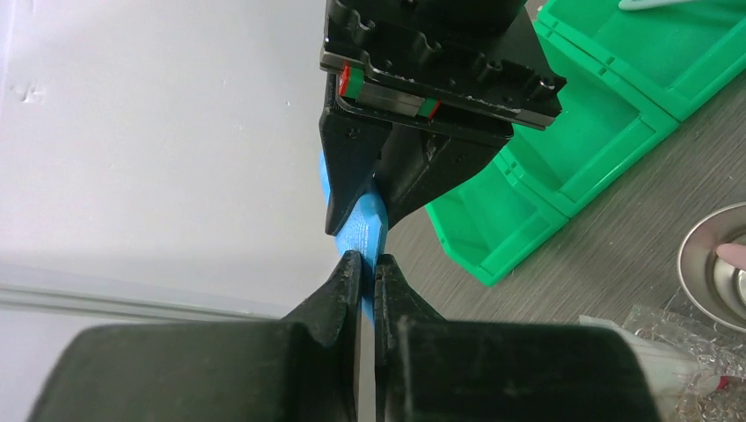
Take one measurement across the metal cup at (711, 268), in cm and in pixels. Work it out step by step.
Physical span ~ 6.4 cm
Opposite edges: (711, 214), (711, 317)
Span in the image = 317 - 214 = 103 px
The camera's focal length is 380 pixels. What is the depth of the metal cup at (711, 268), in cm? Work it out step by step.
Depth = focal length * physical span / span in the image = 380 * 6.4 / 103 = 23.6 cm
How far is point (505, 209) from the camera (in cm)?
48.2
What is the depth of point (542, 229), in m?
0.391
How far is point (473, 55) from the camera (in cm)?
11.1
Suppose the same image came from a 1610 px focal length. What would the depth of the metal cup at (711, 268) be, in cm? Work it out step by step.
Depth = focal length * physical span / span in the image = 1610 * 6.4 / 103 = 100.0 cm
